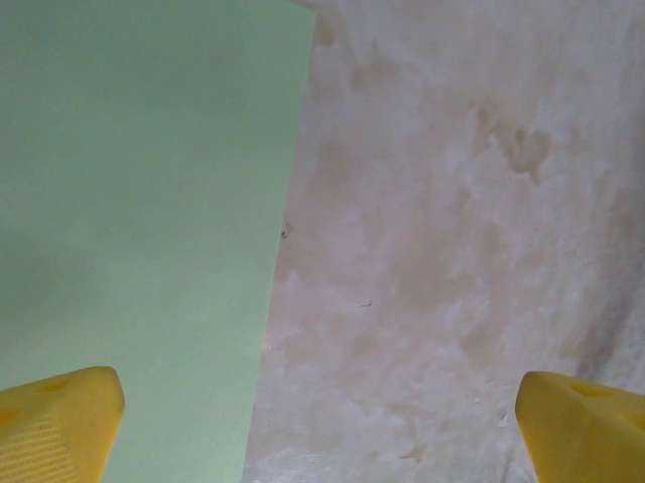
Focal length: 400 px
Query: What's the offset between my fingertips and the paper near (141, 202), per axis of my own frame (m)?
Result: 0.050 m to the left / 0.034 m up / 0.036 m forward
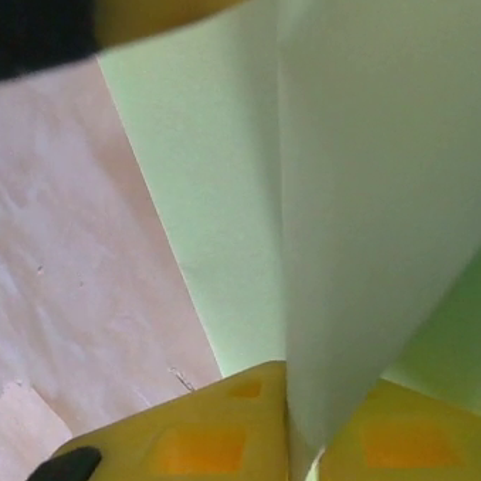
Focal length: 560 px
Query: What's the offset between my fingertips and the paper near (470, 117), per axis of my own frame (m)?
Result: 0.023 m to the right / 0.047 m up / 0.003 m forward
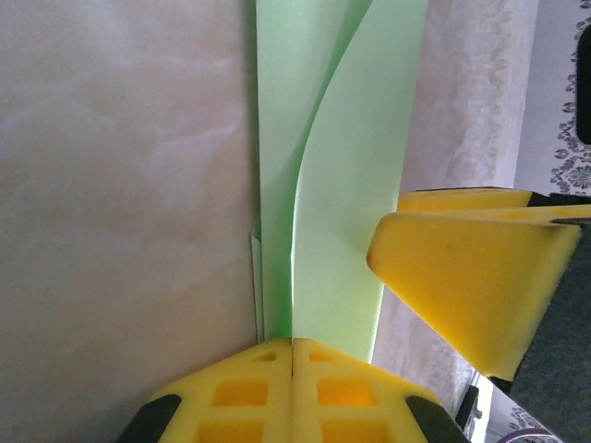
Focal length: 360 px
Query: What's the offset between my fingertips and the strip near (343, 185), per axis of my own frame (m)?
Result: 0.013 m to the right / 0.039 m up / 0.021 m forward
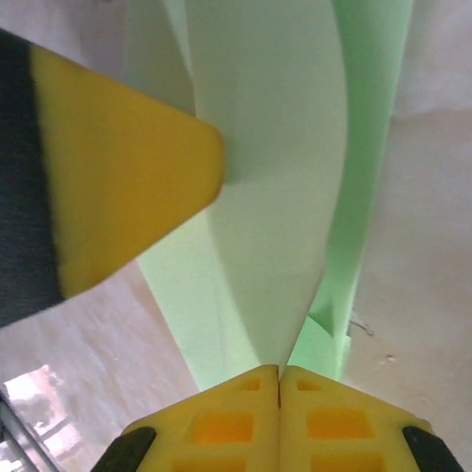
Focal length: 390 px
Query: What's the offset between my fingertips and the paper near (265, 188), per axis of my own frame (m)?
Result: 0.003 m to the left / 0.040 m up / 0.029 m forward
